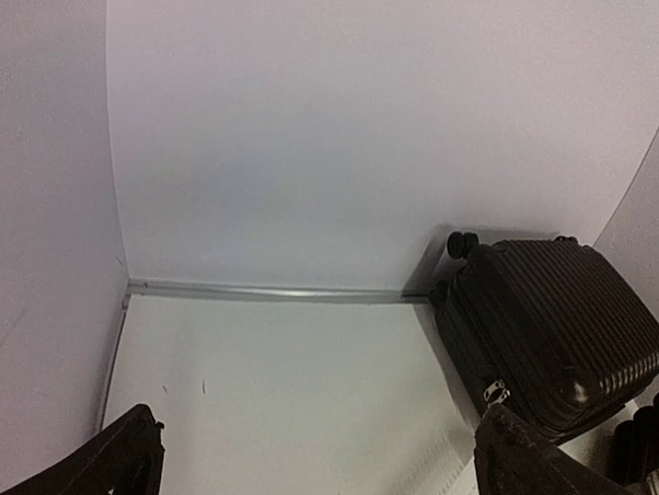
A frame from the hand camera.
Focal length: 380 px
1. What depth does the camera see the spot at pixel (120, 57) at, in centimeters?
About 42.0 cm.
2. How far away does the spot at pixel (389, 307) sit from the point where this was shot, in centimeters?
About 77.1 cm.
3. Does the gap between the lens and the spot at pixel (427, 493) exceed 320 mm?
Yes.
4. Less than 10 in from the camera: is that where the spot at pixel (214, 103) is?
No.
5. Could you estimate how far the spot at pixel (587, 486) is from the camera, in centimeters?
About 5.1 cm.
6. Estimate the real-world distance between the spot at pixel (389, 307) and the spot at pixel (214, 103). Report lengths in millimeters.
About 520 mm.
